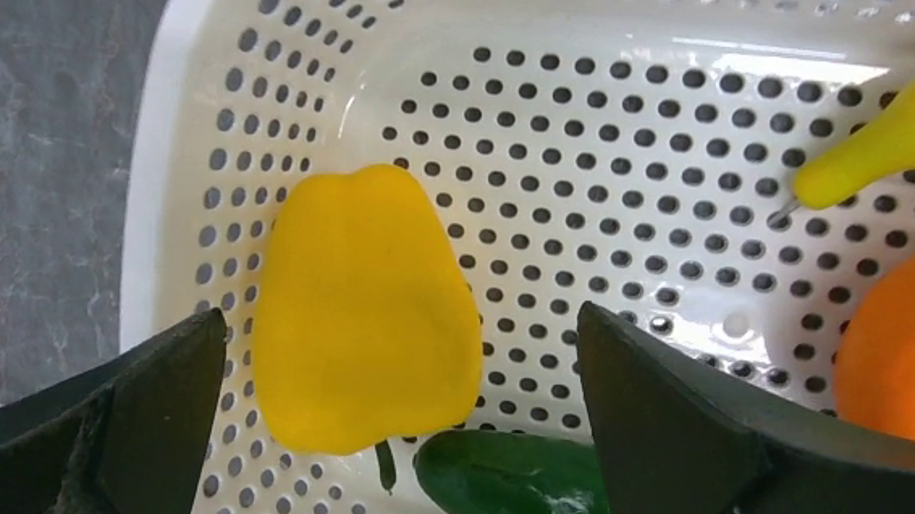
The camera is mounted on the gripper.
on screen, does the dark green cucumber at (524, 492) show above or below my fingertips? Below
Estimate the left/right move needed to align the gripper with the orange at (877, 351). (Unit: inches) Right 5.2 in
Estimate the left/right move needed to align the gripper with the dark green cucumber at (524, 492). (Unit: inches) Right 1.6 in
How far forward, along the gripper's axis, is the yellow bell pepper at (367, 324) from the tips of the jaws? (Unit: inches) 0.7 in
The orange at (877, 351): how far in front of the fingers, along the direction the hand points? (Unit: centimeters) 0.6 cm
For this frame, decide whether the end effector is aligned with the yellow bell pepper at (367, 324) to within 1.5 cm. No
